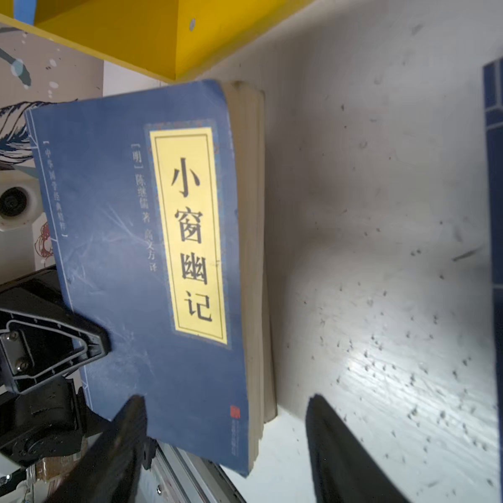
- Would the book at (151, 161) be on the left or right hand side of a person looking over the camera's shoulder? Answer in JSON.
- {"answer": "left"}
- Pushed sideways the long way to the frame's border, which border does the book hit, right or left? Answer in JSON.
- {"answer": "right"}
